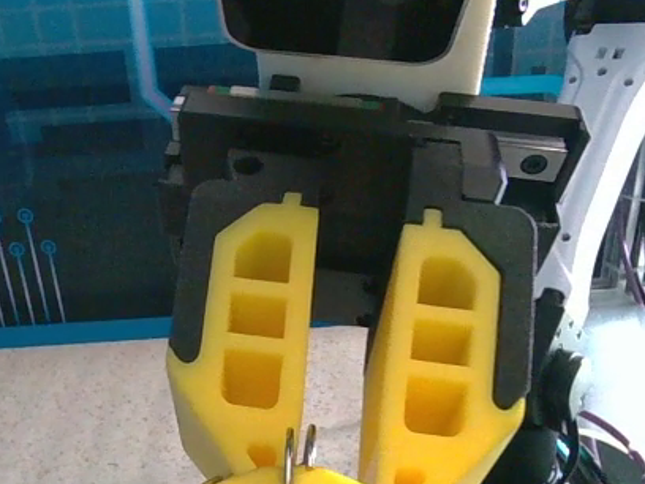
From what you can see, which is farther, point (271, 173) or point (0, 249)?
point (0, 249)

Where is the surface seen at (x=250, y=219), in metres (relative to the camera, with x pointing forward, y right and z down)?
(0.122, -0.014, -0.004)

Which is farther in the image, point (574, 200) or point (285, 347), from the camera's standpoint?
point (574, 200)

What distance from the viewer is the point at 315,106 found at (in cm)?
14.0

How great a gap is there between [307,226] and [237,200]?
0.015 m

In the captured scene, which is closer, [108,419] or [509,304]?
[509,304]

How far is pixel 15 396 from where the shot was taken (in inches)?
21.93

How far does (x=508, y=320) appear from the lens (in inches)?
4.58

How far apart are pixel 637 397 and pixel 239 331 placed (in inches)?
20.53

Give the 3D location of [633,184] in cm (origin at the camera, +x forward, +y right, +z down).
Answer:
(68.2, 33.0, -6.1)

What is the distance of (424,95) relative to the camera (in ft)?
0.500

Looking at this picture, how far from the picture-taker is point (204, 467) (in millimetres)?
114

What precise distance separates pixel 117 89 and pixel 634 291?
60.0 centimetres

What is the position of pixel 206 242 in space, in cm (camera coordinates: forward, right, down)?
(11.9, -2.3, 0.0)

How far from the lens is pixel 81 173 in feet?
2.146

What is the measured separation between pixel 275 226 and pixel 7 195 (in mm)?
632

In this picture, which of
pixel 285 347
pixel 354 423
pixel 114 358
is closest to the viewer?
pixel 285 347

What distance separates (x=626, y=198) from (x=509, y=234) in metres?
0.637

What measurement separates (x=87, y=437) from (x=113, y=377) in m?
0.092

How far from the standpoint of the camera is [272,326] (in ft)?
0.388

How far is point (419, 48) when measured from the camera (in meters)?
0.117

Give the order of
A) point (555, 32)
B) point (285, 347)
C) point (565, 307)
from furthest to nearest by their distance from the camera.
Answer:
point (555, 32) > point (565, 307) > point (285, 347)

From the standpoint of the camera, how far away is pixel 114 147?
64.9 cm
